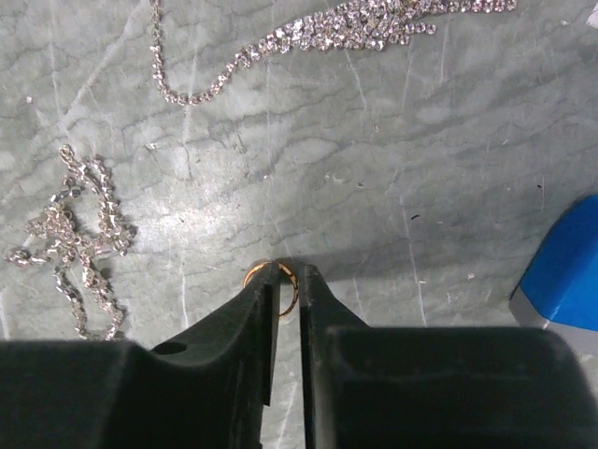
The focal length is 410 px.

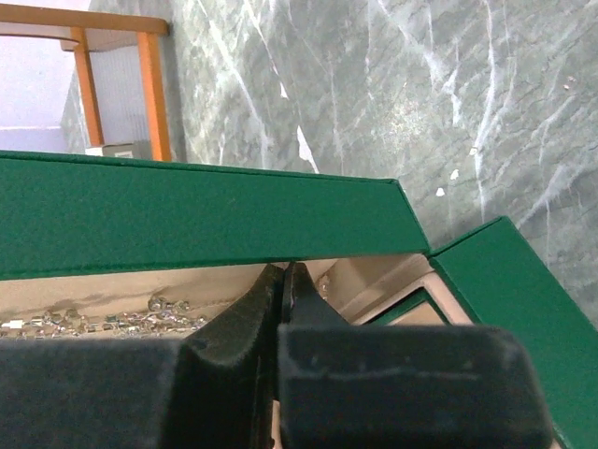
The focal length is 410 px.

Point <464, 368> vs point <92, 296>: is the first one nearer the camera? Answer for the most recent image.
yes
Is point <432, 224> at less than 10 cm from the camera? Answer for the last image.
no
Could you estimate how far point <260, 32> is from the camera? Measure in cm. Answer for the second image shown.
25.1
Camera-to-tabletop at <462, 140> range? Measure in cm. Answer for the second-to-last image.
12.7
